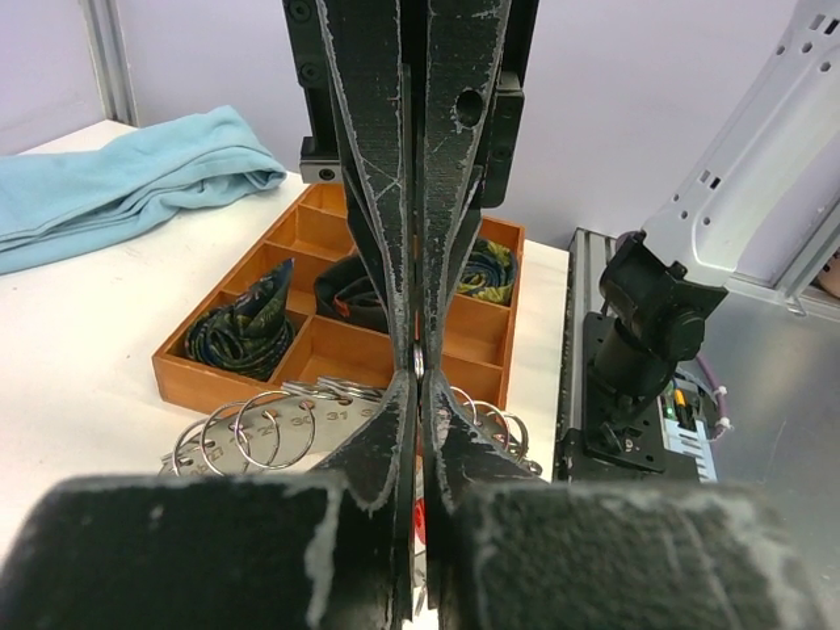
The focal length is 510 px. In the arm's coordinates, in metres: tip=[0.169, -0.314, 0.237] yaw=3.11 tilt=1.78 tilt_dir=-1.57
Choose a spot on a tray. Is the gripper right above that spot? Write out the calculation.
Tray: at (344, 356)
Spot straight below the gripper: (419, 380)
Gap right in the image ≈ -0.040 m
Gap up in the image ≈ 0.224 m
Image right, in the arm's axes = (cos(yaw), sin(yaw)) = (cos(3.11), sin(3.11)) = (-1.000, 0.032)
Image up, in the arm's axes = (-sin(yaw), cos(yaw)) = (-0.032, -1.000)
Move = gap right × image right + gap up × image up = -0.040 × (-1.000, 0.032) + 0.224 × (-0.032, -1.000) = (0.033, -0.225) m
Target = tip + move = (0.169, -0.314) + (0.033, -0.225) = (0.202, -0.539) m
Length of the move = √(0.033² + (-0.225)²) = 0.227 m
Lined up (within 0.02 m)? 0.227 ≥ 0.02, so no
